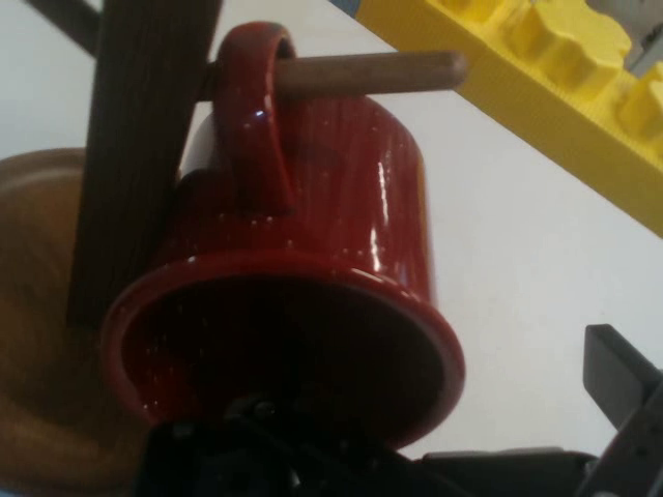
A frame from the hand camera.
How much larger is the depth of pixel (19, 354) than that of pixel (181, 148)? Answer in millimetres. 59 millimeters
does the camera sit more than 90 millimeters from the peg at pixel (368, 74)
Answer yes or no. yes
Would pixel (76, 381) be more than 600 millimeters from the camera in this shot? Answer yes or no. no
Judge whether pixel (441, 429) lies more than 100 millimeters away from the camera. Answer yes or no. yes
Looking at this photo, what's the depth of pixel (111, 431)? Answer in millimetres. 222 millimeters
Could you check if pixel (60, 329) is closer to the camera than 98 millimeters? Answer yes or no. no
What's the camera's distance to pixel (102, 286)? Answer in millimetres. 216 millimeters
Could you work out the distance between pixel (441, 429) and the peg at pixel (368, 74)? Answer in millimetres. 191 millimeters
